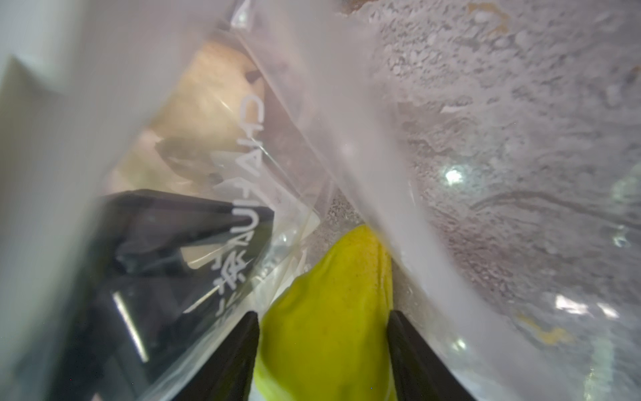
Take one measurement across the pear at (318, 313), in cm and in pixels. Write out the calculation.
Physical size ≈ 5.3 cm
Opposite edges: (266, 313), (390, 313)
Size in pixels = 390 - 266 = 124 px
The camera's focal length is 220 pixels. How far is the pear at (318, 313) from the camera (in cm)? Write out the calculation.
Distance = focal length × physical size / size in pixels = 220 × 5.3 / 124 = 9.4 cm
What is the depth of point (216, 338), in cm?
10.3
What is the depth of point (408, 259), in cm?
11.4
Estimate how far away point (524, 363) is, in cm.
9.3
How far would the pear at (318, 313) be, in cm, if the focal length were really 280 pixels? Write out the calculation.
Distance = focal length × physical size / size in pixels = 280 × 5.3 / 124 = 12.0 cm
